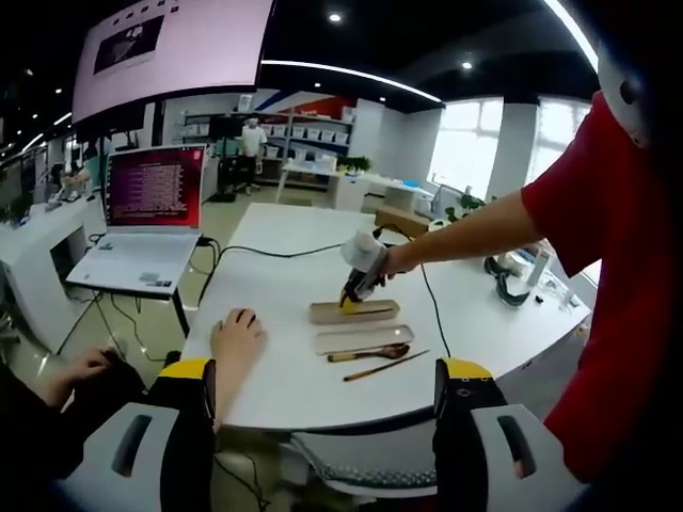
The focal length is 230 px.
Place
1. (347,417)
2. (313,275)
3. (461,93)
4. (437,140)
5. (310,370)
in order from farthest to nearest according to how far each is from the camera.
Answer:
(437,140), (461,93), (313,275), (310,370), (347,417)

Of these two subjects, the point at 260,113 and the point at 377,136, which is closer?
the point at 260,113

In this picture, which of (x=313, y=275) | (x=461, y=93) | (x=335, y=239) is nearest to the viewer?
(x=313, y=275)

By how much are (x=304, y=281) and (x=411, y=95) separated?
6.078 metres

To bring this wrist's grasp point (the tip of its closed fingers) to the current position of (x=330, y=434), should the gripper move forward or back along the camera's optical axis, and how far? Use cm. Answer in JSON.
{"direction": "forward", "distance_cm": 16.9}

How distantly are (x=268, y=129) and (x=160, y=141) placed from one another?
5570 mm

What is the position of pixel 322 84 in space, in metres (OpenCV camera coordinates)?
(-0.338, -4.828, 4.888)

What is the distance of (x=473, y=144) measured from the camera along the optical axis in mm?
3114

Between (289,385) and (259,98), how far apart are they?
6.843 m

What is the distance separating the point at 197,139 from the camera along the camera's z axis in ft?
15.866

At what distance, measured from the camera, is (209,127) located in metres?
3.171

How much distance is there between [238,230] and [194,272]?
1.432 m

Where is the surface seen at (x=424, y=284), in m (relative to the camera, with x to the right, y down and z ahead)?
(0.316, 0.089, 0.755)

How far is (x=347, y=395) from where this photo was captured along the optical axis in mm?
356

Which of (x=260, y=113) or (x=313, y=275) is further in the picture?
(x=260, y=113)

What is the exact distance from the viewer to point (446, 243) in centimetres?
35.9

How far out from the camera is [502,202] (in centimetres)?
27.5

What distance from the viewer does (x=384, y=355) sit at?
0.448 meters

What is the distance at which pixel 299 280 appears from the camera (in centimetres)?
65.6

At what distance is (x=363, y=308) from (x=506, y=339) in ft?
1.600

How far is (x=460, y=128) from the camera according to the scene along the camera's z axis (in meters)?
3.413

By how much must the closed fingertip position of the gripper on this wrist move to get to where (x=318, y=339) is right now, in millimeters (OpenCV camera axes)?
(-33, 124, 343)

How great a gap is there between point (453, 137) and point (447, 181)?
3.271 feet

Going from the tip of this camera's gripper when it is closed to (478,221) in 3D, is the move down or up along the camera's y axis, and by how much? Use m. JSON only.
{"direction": "up", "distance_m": 0.111}

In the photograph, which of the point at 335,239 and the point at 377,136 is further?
the point at 377,136

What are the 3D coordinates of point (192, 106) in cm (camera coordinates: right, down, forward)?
(-407.0, -437.3, 436.6)

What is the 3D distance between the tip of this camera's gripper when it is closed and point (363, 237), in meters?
0.303
